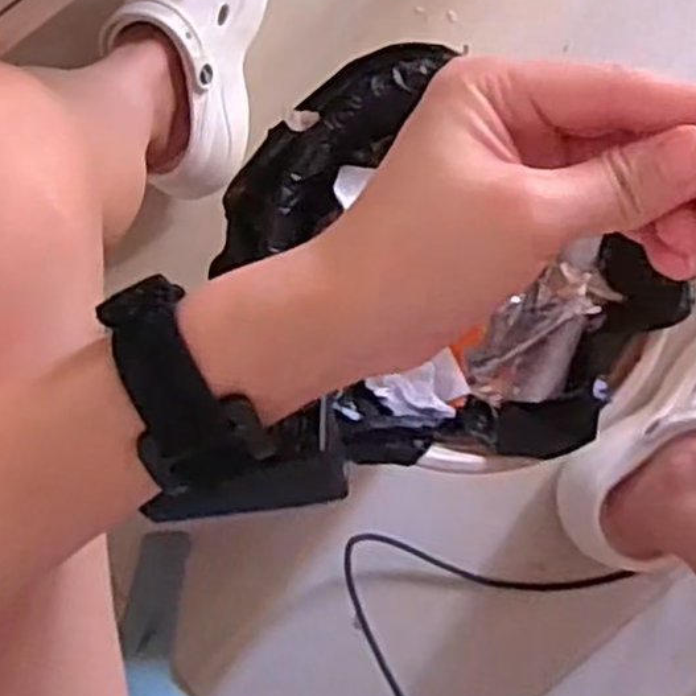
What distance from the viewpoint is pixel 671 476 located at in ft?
2.225

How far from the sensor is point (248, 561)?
0.789 metres

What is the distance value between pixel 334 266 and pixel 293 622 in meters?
0.609

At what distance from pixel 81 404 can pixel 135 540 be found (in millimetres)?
552

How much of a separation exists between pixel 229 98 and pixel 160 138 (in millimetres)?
71

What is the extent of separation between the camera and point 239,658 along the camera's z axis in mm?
787

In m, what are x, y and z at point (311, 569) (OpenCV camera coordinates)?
(-0.037, 0.176, 0.802)

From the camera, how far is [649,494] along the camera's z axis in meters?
0.690

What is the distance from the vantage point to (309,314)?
0.246 meters

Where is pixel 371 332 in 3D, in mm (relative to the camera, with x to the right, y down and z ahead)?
(5, -6, 247)

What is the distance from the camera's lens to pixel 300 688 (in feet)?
2.625

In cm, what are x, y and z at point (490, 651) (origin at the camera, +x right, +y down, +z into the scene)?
(10.8, 23.6, 82.2)

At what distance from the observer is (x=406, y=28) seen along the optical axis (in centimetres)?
75.6

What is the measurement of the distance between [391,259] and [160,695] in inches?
16.40

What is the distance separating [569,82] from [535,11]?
59.3 centimetres

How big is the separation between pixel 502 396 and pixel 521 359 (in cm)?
2.8

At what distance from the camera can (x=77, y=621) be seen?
0.391 meters

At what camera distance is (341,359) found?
10.11 inches
